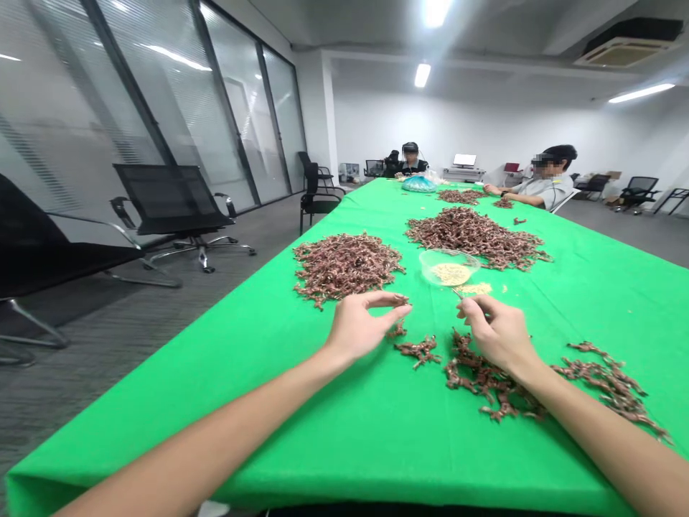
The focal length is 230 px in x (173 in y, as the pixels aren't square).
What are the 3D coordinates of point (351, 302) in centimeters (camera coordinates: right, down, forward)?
(1.1, 7.3, 29.4)

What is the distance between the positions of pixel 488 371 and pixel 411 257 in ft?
1.29

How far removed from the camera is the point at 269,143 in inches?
237.92

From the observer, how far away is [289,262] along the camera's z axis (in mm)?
604

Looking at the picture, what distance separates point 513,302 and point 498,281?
0.09 meters

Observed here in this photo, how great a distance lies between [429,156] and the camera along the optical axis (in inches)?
226.25

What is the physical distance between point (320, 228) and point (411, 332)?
0.63m

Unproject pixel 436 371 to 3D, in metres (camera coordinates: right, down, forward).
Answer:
(0.123, 0.205, 0.288)

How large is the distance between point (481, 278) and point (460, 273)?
68 mm

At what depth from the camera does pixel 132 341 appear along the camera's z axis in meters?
1.37

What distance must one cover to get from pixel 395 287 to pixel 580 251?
684mm

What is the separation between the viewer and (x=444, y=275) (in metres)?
0.50

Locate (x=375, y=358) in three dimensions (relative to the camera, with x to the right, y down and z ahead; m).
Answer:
(0.046, 0.189, 0.322)

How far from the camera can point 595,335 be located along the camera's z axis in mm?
305

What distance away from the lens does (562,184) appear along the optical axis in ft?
4.36

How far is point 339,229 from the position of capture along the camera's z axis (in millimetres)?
864

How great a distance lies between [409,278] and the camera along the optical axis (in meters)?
0.52

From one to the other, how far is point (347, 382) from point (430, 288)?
0.28 meters
